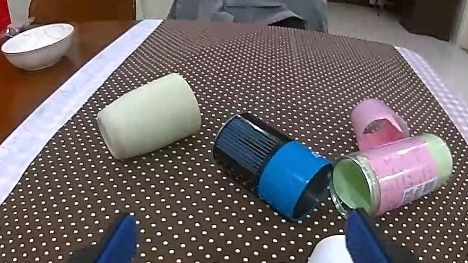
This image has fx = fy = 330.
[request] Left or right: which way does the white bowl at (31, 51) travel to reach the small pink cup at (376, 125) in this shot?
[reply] right
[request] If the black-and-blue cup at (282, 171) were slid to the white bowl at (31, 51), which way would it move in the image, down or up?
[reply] up
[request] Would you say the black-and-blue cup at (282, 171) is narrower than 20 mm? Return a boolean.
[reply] false
